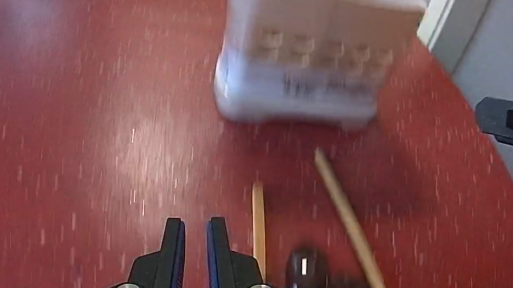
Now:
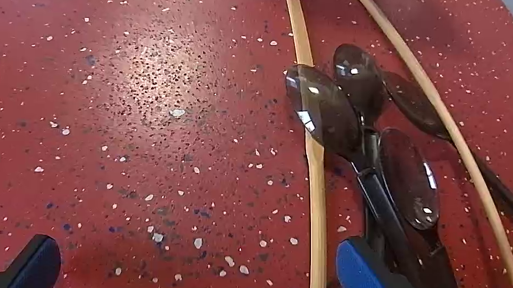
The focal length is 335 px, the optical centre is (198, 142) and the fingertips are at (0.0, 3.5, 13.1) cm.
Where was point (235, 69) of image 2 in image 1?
[198, 281]
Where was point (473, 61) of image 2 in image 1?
[434, 217]
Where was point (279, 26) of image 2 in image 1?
[241, 230]
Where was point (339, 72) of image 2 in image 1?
[293, 272]
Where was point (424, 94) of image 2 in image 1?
[368, 284]
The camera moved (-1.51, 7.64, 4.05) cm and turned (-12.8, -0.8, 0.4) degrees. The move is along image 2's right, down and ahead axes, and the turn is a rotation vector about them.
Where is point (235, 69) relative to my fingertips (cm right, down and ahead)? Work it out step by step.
In image 1: (198, 281)
Lens distortion: too large to triangulate
Estimated depth ~ 16.4 cm
Right of the camera ~ 1.9 cm
Down from the camera ~ -3.7 cm
From the fingertips = (right, down, depth) - fingertips = (1.9, -3.7, 16.4) - (0.0, 3.5, 13.1) = (1.9, -7.2, 3.3) cm
If I closed now, would that point be between the fingertips? no
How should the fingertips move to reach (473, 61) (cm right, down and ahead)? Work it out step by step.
In image 1: (434, 217)
Lens distortion: too large to triangulate
Estimated depth ~ 19.3 cm
Right of the camera ~ 21.8 cm
Down from the camera ~ -6.4 cm
From the fingertips = (right, down, depth) - fingertips = (21.8, -6.4, 19.3) - (0.0, 3.5, 13.1) = (21.8, -9.9, 6.2) cm
If I closed now, would that point be between the fingertips? no
